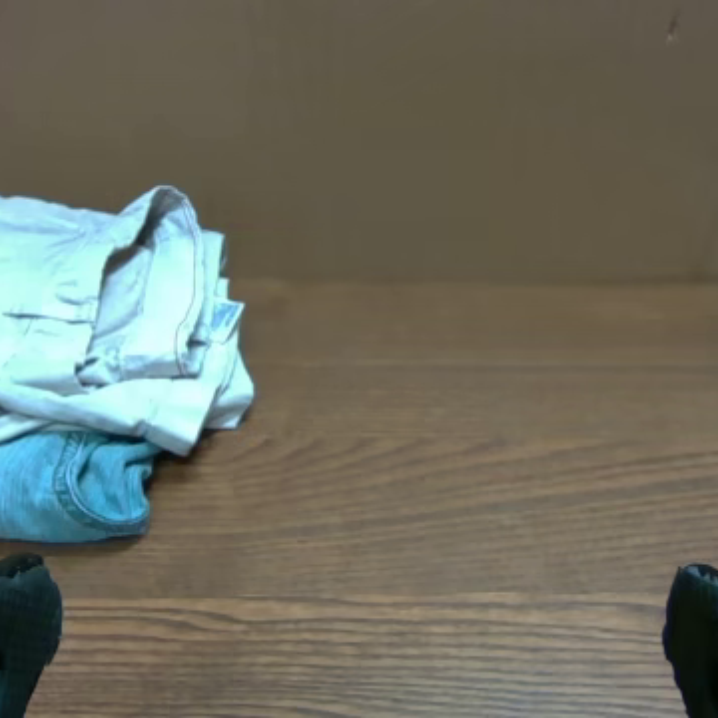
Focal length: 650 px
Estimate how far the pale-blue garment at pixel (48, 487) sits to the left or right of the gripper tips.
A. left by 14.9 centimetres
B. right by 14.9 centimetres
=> A.
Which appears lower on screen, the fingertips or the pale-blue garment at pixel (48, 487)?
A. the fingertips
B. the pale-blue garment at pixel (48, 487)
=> A.
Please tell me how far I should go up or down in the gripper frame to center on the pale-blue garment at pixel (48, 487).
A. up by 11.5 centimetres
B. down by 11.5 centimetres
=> B.
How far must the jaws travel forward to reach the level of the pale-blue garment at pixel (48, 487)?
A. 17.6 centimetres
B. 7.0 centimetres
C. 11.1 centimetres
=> A.
